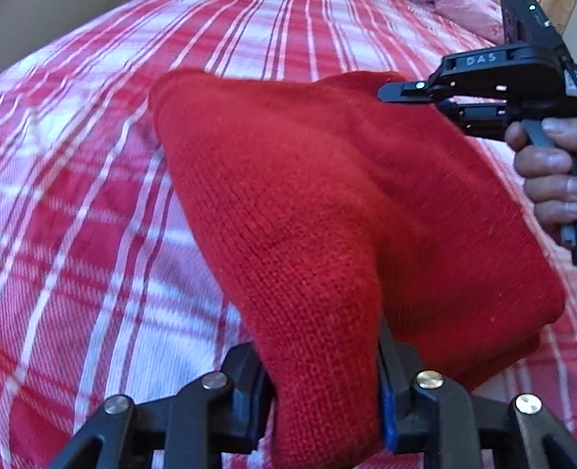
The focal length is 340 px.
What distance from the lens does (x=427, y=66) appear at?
0.49 meters

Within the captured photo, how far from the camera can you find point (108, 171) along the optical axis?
0.706ft

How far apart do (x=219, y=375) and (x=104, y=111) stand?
0.28 meters

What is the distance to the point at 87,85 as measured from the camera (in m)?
0.29

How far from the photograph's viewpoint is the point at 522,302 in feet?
0.45

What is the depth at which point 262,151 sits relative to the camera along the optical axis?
5.11 inches

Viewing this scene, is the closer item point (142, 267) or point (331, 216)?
point (331, 216)

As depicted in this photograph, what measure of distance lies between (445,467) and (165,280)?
6.31 inches

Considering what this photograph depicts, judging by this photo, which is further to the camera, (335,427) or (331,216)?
(331,216)

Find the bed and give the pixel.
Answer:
(33, 244)

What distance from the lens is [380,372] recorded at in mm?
83

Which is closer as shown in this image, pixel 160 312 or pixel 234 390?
pixel 234 390

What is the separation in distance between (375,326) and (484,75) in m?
0.18

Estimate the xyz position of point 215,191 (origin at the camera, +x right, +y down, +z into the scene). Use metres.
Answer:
(-0.027, -0.016, 0.120)

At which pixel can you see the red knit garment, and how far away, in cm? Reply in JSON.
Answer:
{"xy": [332, 200], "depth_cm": 11.2}

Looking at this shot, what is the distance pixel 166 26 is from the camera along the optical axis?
429 mm

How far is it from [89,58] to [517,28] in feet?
1.53

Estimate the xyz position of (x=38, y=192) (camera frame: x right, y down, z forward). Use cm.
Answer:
(-18.1, -2.9, 18.8)

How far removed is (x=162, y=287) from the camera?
6.67 inches

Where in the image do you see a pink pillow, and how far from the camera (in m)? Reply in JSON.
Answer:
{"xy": [446, 5], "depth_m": 1.006}
